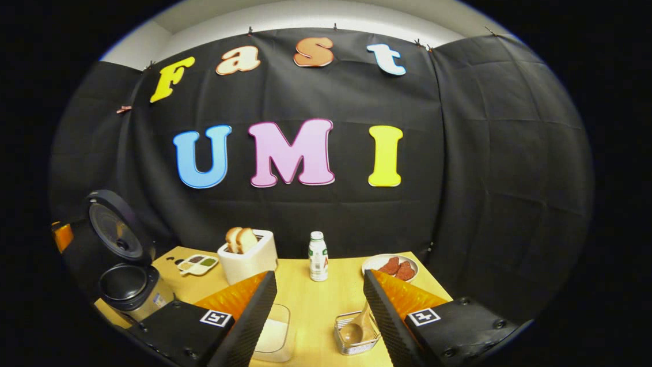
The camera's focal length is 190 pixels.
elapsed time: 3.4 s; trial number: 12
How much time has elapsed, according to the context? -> 3.4 s
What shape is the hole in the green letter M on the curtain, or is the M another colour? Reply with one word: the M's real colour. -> Pink
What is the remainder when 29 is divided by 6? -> The remainder is 5.
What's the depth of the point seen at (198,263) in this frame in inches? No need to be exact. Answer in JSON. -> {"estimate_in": 22}
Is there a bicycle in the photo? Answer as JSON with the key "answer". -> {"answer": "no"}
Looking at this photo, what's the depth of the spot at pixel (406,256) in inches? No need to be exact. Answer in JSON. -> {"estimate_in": 26}
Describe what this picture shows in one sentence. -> A fisheye view shows a two-fingered gripper over a wooden table with a toaster, a bottle and a plate of food, in front of a black curtain with colourful letters spelling "Fast UMI".
